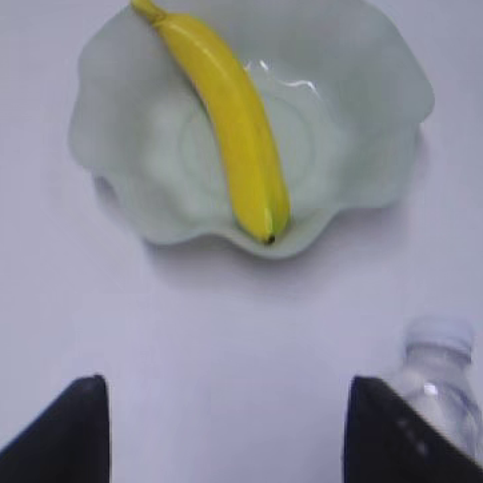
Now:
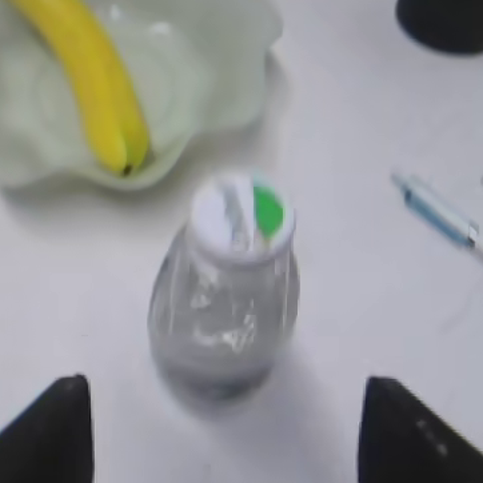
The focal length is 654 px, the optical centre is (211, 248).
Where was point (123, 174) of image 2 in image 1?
[265, 242]
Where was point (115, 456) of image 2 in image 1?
out of view
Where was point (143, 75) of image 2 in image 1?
[284, 132]
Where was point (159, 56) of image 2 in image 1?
[301, 114]
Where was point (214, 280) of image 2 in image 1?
hidden
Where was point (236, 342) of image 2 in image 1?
hidden
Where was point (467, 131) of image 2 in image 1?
out of view
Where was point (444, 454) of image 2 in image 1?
on the gripper
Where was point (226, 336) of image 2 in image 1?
hidden
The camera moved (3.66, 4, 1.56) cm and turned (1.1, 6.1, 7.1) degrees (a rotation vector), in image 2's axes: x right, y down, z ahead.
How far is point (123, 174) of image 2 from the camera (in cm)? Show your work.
In image 1: (265, 242)
Lens distortion: small
Without the rotation = (265, 242) rotated by (-1.1, -6.1, -7.1) degrees = (195, 252)
Shift in y = 252 - 174 = 78 px
Pixels from centre = 252 - 248 = 4 px
Depth = (focal length · move down - pixels from centre · move ahead) / shift = (654 · 4 - 4 · 1.56) / 78 = (2616 - 6.24) / 78 = 2609.76 / 78 = 33.5 cm
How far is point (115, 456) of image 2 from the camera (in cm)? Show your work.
In image 1: out of view, so can't triangulate
Depth by eye ≈ 31.7 cm
